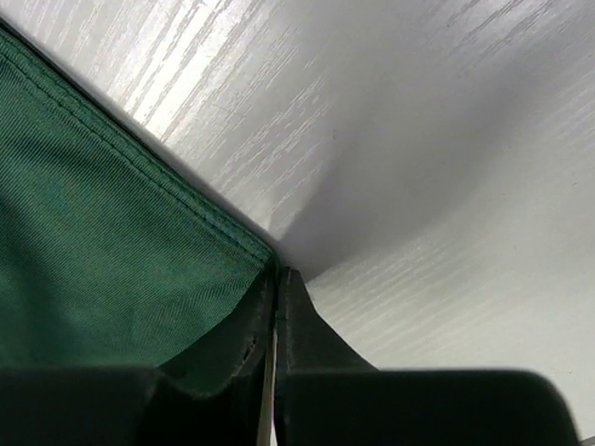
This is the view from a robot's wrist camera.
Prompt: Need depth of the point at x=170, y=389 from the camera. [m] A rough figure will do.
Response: ~0.04 metres

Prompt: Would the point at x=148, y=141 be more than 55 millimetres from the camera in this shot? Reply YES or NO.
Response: YES

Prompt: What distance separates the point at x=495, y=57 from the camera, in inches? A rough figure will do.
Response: ~4 inches

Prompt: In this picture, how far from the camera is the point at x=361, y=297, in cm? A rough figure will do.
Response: ~15 centimetres

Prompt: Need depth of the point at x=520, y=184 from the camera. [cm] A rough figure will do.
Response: ~12 centimetres

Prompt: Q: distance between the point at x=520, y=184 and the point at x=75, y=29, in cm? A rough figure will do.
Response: ~12 centimetres

